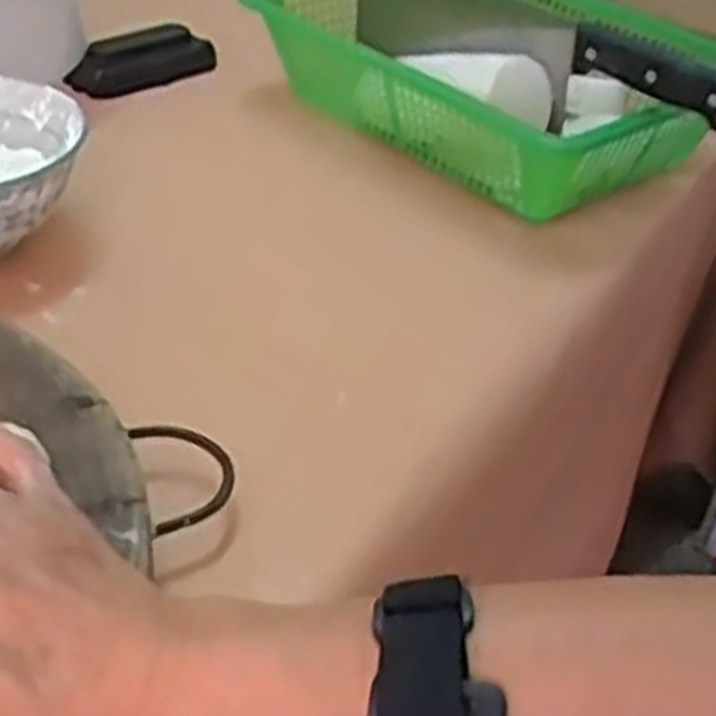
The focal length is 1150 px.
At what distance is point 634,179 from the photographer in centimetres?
73.0

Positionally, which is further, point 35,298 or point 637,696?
point 35,298

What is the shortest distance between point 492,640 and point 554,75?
0.517 meters

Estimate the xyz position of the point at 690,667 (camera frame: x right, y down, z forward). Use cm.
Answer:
(8.3, 7.7, 28.1)

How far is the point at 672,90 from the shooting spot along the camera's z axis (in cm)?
65.2

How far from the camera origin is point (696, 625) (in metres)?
0.291

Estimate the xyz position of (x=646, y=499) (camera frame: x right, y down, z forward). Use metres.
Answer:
(0.387, 0.190, 1.519)

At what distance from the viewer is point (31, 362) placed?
1.585ft

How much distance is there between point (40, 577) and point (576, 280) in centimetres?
43.1

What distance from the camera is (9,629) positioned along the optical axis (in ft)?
1.021

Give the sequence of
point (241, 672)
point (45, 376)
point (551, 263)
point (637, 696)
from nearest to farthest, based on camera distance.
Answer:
1. point (637, 696)
2. point (241, 672)
3. point (45, 376)
4. point (551, 263)

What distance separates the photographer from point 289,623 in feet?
1.071

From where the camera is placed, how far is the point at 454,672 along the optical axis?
0.966 feet

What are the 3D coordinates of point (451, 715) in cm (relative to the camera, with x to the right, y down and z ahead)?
(2.4, 9.2, 29.2)

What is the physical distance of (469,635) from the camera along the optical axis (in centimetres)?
30.5

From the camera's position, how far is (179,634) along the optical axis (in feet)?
1.062

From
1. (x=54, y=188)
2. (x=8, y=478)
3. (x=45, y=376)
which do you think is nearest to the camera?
(x=8, y=478)

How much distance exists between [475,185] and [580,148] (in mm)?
102

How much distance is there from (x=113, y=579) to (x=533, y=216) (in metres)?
0.440

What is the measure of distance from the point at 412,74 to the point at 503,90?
0.195 ft

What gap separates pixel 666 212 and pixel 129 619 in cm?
53.2

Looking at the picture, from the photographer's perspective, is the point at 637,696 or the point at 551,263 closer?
the point at 637,696

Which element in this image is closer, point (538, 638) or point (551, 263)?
point (538, 638)
